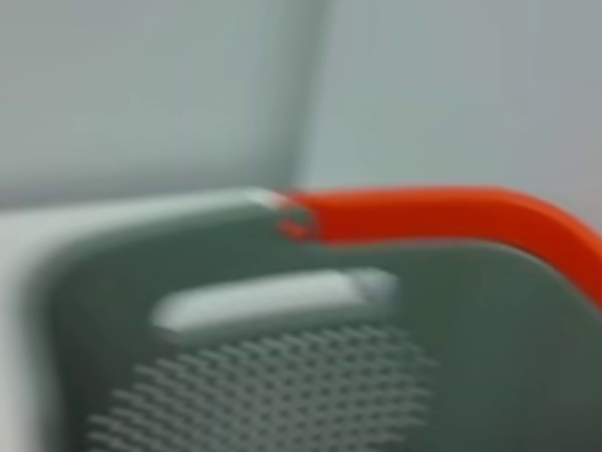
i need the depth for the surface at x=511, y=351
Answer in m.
0.512 m
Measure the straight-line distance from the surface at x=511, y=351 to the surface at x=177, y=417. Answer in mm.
168 mm
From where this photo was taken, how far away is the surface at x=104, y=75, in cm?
67.1 cm
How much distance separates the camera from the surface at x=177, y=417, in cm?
47.8 cm
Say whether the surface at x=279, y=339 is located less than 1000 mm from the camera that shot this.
yes
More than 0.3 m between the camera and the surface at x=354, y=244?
yes
